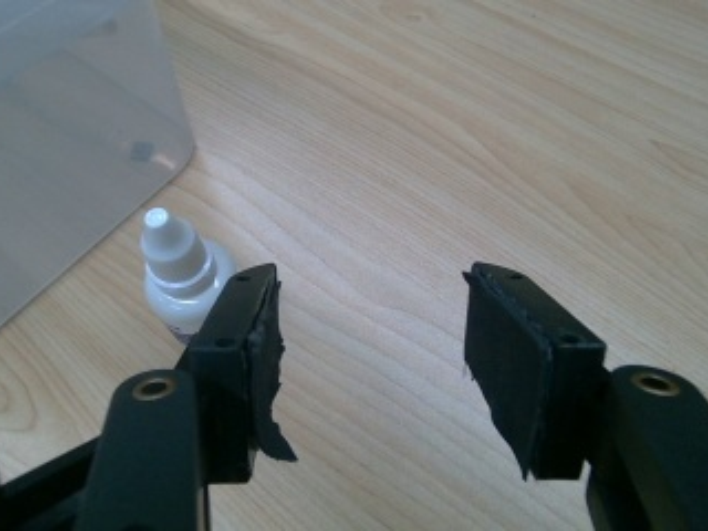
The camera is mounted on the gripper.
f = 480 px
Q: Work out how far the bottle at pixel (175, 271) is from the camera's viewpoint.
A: ~5.4 in.
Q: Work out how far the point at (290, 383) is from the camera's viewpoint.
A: ~7.5 in.
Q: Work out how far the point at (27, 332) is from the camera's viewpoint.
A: ~7.6 in.
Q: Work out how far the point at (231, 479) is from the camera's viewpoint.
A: ~2.9 in.
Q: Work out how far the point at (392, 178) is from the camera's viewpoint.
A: ~9.5 in.
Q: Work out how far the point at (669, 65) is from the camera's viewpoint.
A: ~11.5 in.
